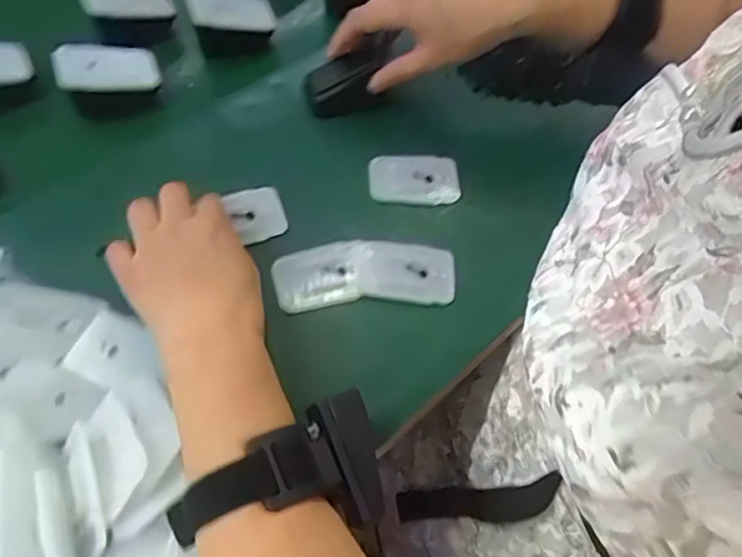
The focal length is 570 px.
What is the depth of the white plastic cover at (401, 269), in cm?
41.0
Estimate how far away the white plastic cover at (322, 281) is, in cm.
40.4
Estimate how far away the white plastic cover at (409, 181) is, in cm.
46.0
